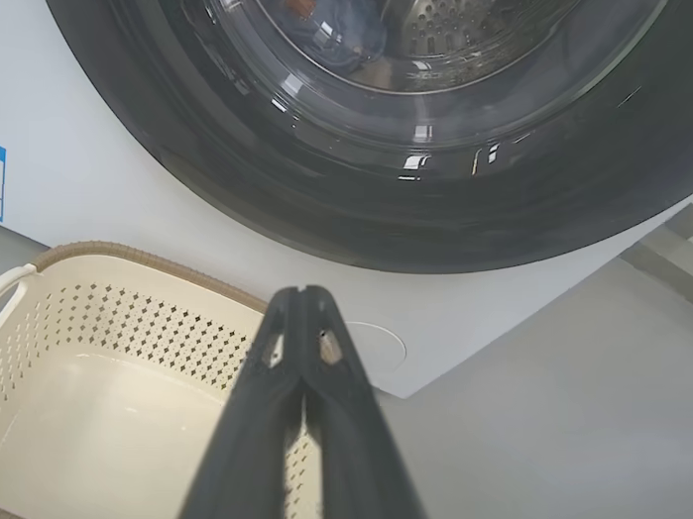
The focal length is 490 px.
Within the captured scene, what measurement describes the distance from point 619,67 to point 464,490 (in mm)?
499

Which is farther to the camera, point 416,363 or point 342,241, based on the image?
point 416,363

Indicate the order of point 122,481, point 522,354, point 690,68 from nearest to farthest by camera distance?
point 690,68 → point 122,481 → point 522,354

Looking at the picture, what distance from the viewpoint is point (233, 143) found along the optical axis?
0.327m

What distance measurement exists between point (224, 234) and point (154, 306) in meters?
0.090

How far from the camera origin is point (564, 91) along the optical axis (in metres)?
0.312

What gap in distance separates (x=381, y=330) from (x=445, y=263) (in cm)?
16.7

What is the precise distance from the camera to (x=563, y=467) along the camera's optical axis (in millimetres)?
736

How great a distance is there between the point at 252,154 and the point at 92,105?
133 millimetres

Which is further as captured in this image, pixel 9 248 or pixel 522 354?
pixel 522 354

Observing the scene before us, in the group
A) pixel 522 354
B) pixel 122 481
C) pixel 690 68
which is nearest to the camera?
pixel 690 68

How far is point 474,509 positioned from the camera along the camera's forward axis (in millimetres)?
598

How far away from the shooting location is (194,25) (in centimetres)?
28.7

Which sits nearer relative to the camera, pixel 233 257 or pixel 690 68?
pixel 690 68

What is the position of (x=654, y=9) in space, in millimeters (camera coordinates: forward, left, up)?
(268, -174, 141)

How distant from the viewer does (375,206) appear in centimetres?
35.5

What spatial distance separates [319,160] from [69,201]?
0.806 ft

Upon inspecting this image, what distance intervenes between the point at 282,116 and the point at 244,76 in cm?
3.7

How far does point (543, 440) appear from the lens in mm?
748

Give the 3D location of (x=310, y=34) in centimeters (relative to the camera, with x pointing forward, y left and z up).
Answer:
(35.9, 2.7, 17.3)

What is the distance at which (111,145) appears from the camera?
1.223 ft

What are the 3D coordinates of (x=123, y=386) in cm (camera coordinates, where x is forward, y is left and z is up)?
(45.3, 20.7, -11.8)

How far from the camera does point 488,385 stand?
752 millimetres
